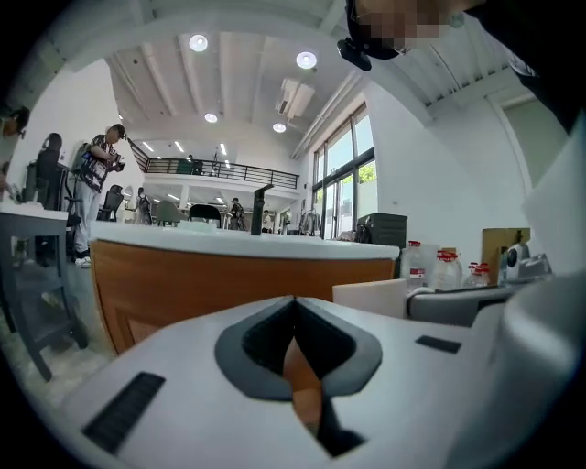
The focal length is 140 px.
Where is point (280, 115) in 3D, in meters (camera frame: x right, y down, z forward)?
(-0.485, -4.776, 4.685)

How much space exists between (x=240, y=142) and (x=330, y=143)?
399.8 centimetres

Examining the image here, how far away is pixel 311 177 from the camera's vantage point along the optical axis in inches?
221.48

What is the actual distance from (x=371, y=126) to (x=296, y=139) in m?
4.435

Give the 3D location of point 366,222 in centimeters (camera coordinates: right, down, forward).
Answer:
(91.4, -12.3, 158.3)

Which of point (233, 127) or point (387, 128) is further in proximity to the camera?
point (233, 127)

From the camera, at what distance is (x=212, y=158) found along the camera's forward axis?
5237 mm

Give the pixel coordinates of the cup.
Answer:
(372,298)

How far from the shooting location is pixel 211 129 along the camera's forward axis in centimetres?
486.2

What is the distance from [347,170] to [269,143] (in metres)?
4.313

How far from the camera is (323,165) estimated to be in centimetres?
496.8

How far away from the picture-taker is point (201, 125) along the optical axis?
4.615 m

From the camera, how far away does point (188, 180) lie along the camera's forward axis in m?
4.705

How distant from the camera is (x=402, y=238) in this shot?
139.4 cm

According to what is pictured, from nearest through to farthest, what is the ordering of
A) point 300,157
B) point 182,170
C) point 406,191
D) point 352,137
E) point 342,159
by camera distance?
point 406,191 < point 352,137 < point 342,159 < point 182,170 < point 300,157

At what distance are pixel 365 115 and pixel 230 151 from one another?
5.462 meters

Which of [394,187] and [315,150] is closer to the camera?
[394,187]

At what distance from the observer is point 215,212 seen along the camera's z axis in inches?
63.95
